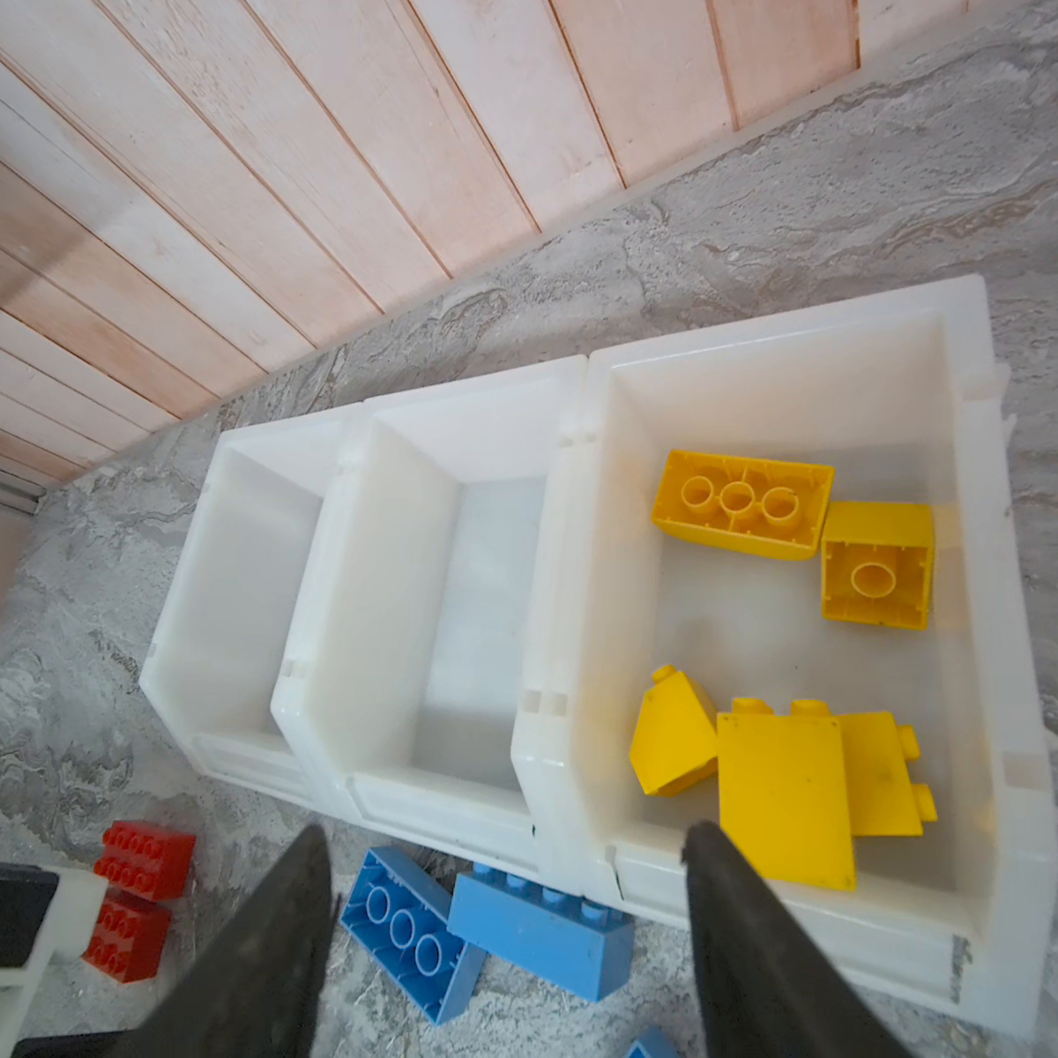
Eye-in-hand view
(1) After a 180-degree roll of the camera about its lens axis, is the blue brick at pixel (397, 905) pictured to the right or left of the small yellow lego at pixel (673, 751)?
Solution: Right
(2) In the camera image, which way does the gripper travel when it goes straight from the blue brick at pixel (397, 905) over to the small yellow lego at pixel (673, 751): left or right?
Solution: Right
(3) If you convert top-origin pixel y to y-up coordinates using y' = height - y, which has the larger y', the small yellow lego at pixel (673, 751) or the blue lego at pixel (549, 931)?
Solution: The small yellow lego
